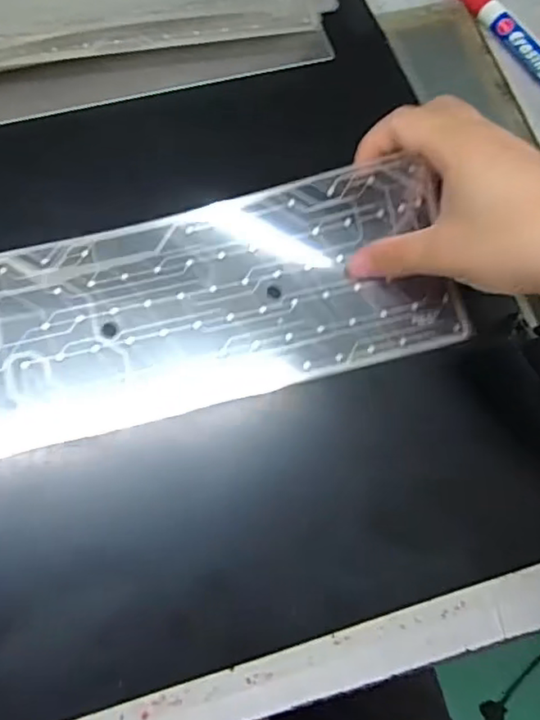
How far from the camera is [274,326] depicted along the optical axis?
32.7 centimetres

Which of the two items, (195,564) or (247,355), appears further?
(247,355)

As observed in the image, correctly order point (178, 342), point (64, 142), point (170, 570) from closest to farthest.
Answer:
point (170, 570)
point (178, 342)
point (64, 142)

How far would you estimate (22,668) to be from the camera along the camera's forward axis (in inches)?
10.66

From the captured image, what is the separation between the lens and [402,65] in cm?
39.8

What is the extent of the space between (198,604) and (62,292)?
0.174 meters

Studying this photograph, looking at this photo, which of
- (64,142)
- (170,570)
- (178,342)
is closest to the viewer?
(170,570)

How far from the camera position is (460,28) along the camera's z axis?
16.24 inches

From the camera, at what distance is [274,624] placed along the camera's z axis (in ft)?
0.935

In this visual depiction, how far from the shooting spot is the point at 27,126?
0.356m

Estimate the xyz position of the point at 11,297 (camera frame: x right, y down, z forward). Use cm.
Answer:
(-14.2, -3.4, 31.2)

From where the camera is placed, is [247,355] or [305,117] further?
[305,117]

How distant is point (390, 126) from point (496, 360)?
0.138 m

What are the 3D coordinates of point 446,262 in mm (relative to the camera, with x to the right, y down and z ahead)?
(86, -49, 296)

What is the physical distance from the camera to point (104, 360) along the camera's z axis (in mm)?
309

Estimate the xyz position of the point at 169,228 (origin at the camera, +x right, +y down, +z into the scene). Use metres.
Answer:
(-0.059, -0.077, 0.334)

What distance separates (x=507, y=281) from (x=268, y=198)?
0.136 metres

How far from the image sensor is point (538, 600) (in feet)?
1.016

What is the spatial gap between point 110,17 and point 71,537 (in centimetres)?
28.8

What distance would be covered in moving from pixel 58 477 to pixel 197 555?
3.08 inches

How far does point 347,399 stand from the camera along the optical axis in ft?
1.060

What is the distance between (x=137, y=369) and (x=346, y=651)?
167 mm

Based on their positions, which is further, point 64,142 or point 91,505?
point 64,142
